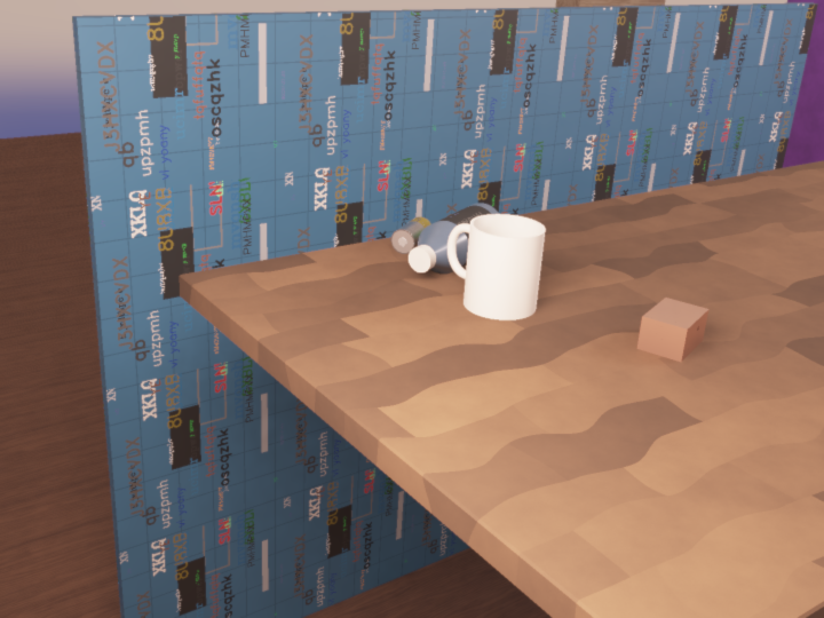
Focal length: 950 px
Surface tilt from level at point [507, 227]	90 degrees
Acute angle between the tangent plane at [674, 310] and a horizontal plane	0 degrees
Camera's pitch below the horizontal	23 degrees
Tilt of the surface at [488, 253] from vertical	0 degrees
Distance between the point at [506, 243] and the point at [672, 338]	197 millimeters
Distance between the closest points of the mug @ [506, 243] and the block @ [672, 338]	126 millimeters
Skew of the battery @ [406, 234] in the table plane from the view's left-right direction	67 degrees
